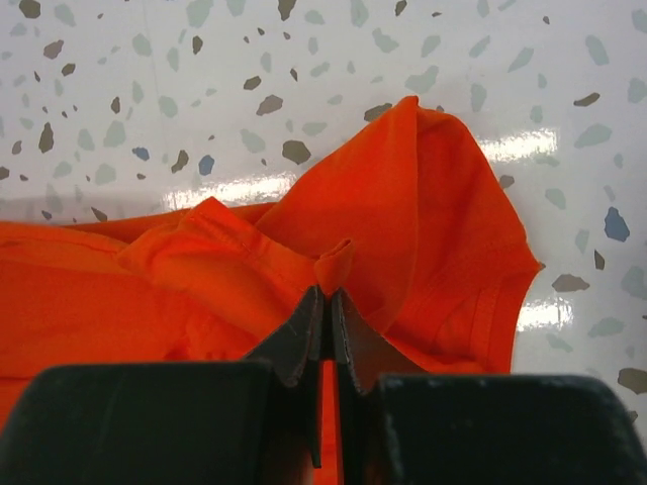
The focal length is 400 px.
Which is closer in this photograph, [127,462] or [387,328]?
[127,462]

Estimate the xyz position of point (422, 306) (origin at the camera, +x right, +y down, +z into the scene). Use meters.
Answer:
(0.060, 0.038, 0.264)

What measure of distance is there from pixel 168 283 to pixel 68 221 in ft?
0.426

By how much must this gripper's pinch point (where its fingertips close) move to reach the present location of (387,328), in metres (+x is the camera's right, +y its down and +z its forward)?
(0.038, 0.034, 0.108)

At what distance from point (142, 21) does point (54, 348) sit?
0.274 m

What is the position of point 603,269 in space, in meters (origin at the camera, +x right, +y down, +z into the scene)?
(0.169, 0.013, 0.245)

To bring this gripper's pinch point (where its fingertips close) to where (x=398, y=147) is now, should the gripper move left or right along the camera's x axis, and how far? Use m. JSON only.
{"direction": "right", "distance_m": 0.042}

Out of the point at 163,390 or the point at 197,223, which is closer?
the point at 163,390

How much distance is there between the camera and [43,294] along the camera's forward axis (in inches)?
12.85

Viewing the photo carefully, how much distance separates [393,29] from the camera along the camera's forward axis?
25.6cm

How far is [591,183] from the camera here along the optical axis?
0.241 meters

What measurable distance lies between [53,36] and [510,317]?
1.323ft

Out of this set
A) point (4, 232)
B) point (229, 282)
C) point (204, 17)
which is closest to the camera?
point (229, 282)

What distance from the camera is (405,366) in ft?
0.260

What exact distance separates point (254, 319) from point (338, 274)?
123 millimetres

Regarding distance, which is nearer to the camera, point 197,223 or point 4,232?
point 197,223

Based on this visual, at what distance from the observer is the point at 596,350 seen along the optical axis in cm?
25.1

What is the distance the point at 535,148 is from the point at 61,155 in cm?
36.0

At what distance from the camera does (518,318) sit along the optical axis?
25.4cm

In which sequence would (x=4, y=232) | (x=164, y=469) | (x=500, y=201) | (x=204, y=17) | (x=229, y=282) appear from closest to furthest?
(x=164, y=469) < (x=500, y=201) < (x=229, y=282) < (x=204, y=17) < (x=4, y=232)

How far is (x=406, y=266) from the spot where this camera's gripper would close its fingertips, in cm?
11.1

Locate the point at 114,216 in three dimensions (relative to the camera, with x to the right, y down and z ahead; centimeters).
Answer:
(-17.6, -2.6, 32.1)

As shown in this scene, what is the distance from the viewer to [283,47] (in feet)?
0.897

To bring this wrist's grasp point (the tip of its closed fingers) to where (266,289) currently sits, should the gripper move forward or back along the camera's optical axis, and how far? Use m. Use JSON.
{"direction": "forward", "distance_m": 0.115}

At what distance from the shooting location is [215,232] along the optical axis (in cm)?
26.1

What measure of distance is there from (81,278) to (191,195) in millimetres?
116

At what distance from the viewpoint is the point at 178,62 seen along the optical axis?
0.292 metres
